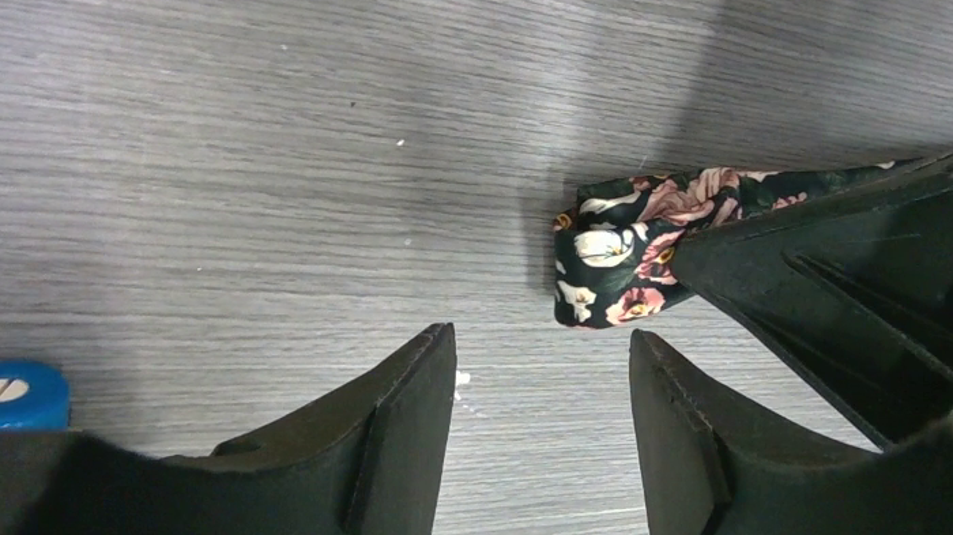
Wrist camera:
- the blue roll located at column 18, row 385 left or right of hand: Left.
